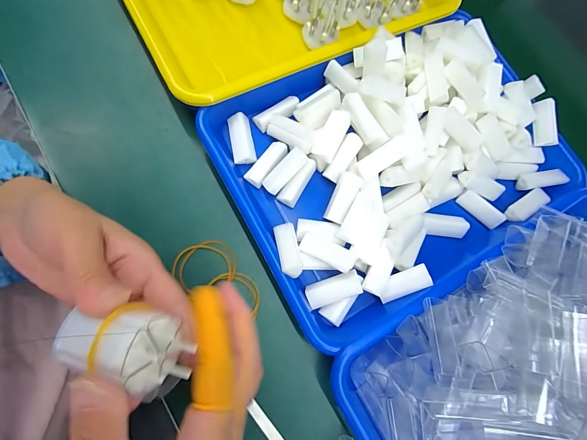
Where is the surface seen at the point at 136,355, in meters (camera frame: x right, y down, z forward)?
(-0.070, 0.060, 0.137)

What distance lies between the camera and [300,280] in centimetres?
26.5

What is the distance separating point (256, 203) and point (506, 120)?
0.27m

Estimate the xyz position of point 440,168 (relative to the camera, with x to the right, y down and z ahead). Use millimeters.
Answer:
(142, -49, 293)

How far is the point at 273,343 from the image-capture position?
25.2 cm

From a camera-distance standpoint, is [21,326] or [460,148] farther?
[460,148]

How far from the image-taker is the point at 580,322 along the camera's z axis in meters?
0.21

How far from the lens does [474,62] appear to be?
0.968 ft

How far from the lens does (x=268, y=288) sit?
0.27 metres

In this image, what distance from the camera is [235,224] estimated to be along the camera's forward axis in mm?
278

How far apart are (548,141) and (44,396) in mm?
511

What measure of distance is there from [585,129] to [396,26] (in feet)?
4.43

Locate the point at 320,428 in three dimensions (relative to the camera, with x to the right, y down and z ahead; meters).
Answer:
(0.022, 0.170, 0.249)

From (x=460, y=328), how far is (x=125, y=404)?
235mm

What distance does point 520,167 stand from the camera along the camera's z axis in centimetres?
31.4

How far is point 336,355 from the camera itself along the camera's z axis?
0.770ft

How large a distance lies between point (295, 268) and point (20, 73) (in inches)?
12.88

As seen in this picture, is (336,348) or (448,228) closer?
(336,348)

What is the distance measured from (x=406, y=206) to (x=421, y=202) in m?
0.02

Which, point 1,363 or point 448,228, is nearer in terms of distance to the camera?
point 1,363

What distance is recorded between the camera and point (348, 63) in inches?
12.29

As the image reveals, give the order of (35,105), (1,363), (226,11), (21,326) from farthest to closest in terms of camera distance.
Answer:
(226,11), (35,105), (21,326), (1,363)

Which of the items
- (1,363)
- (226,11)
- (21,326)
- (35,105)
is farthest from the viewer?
(226,11)
